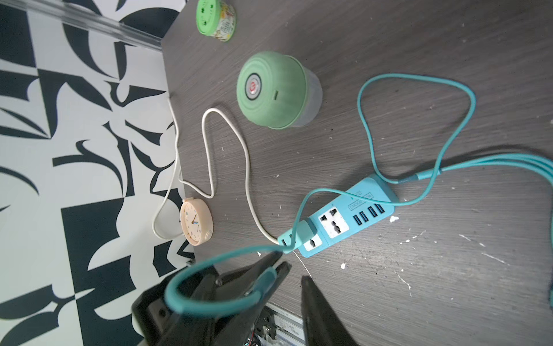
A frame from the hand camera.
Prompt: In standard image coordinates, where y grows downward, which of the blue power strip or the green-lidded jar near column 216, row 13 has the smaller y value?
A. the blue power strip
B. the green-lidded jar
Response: B

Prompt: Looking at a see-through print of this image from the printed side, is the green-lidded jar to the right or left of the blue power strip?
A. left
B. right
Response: A

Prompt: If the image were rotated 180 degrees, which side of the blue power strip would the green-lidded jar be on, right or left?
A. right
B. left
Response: A

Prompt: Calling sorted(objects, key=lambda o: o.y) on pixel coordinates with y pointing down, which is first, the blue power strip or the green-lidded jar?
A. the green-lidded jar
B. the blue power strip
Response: A

